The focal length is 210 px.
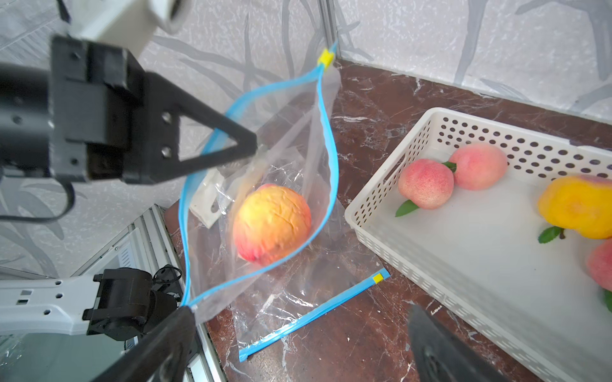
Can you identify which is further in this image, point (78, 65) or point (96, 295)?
point (96, 295)

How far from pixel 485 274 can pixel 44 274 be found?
940 millimetres

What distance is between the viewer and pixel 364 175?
0.449 m

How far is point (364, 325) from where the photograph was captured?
318 millimetres

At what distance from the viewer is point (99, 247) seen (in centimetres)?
59.1

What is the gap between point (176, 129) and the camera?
153 millimetres

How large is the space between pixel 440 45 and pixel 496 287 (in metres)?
0.488

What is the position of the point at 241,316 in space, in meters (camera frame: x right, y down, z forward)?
(-0.102, 0.203, 0.379)

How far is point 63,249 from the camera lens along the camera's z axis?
0.540 metres

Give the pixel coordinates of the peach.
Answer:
[272,225]

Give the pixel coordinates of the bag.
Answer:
[291, 138]

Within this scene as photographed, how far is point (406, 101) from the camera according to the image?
0.518m

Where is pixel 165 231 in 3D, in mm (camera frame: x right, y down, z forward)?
(-344, 94, 555)

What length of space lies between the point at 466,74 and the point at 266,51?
0.506 metres

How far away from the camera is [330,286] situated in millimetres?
359

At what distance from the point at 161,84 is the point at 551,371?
382mm

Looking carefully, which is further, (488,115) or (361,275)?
(488,115)

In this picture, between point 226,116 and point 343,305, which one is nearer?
point 226,116

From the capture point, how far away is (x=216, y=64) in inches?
21.60
